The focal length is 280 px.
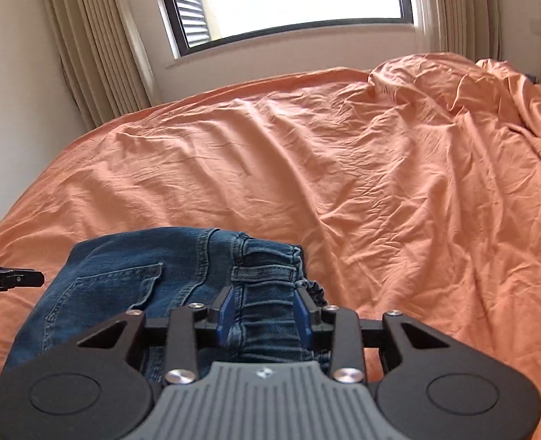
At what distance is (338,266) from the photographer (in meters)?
0.272

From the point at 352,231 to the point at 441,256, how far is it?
0.103 m

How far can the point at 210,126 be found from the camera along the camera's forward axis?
0.611 meters

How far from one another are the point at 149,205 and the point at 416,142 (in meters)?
0.439

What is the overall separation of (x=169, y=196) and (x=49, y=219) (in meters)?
0.289

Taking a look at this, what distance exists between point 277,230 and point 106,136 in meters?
0.730

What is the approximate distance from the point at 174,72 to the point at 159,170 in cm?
121.2

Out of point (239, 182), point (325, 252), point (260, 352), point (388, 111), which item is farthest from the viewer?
point (388, 111)

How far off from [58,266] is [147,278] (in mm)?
228

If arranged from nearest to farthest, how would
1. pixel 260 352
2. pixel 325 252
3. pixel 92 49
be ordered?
pixel 260 352, pixel 325 252, pixel 92 49

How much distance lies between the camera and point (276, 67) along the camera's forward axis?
1361 millimetres

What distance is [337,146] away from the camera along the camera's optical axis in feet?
1.463

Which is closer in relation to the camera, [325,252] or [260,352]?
[260,352]

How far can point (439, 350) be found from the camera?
6.0cm

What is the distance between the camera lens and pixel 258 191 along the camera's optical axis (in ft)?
1.267

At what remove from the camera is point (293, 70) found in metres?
1.363

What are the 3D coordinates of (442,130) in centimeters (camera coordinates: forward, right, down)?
(39.4, 28.5, -15.0)

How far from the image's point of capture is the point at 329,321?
9.1 centimetres

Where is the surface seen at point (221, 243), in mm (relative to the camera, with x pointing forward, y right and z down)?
(254, -44, 21)

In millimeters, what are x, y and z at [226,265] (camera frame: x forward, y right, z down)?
(244, -38, 39)

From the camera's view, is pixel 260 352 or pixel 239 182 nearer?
pixel 260 352

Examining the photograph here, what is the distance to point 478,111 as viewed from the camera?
0.432 metres
